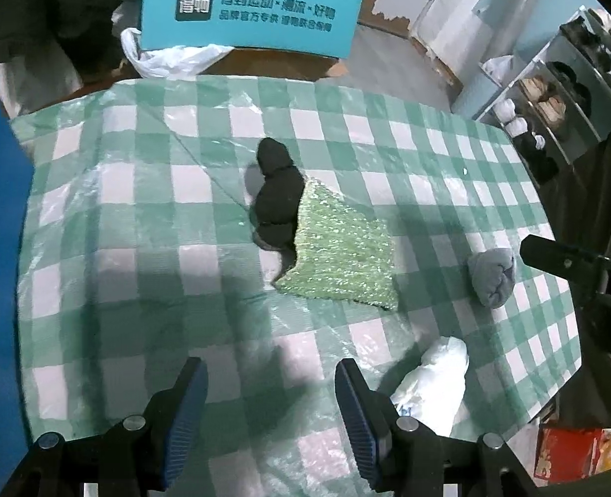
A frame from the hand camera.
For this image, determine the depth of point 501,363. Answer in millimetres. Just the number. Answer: 252
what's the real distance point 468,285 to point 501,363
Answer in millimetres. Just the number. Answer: 90
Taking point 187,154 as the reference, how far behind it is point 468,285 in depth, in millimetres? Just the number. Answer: 62
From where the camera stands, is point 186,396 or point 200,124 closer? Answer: point 186,396
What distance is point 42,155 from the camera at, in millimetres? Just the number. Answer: 185
